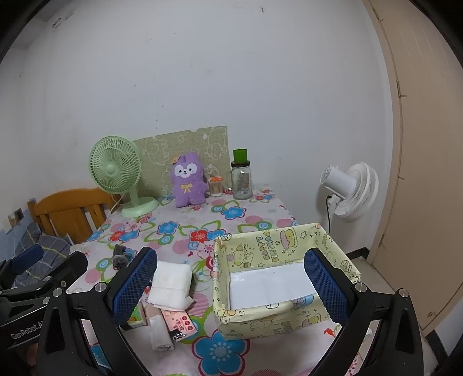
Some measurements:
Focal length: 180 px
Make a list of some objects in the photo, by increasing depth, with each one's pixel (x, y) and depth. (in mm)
1. pink packet: [180, 321]; 235 mm
2. white folded cloth: [171, 283]; 270 mm
3. gray plush toy: [120, 259]; 350 mm
4. green desk fan: [115, 162]; 502 mm
5. white fan: [354, 190]; 632 mm
6. glass jar: [241, 180]; 661 mm
7. purple plush toy: [189, 187]; 662 mm

